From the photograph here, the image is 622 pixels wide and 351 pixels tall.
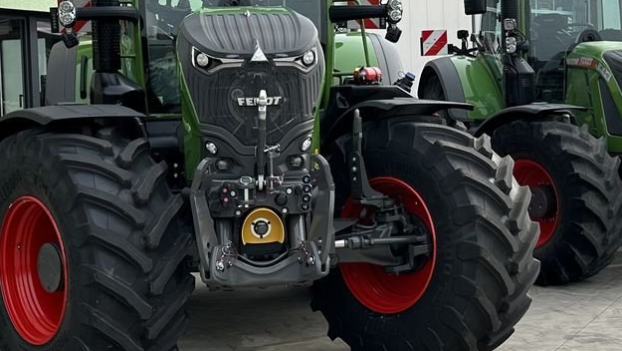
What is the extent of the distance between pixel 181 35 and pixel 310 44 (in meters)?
0.60

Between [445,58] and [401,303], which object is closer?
[401,303]

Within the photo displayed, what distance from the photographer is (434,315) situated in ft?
17.1

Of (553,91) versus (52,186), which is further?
(553,91)

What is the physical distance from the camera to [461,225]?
16.8 feet

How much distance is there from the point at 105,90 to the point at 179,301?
1.66 meters

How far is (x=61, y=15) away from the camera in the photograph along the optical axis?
539cm

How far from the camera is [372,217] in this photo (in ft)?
18.1

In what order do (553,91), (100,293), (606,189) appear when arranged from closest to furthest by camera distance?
(100,293) < (606,189) < (553,91)

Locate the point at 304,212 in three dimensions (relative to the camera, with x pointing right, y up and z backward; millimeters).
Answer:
(-29, -163, -4987)

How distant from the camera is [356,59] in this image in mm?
9463

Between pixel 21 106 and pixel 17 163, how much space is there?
421 centimetres

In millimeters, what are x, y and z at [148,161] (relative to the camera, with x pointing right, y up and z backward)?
(-702, 64, -4988)

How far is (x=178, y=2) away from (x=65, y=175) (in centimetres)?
136

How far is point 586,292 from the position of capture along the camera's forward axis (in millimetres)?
7340

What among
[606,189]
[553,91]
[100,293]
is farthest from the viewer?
[553,91]

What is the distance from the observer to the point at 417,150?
529 centimetres

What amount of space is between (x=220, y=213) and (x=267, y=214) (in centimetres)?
20

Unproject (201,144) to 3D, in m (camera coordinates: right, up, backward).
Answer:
(-0.49, 0.14, -5.16)

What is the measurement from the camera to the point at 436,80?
975 cm

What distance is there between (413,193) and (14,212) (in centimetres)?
184

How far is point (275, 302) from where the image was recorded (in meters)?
7.29
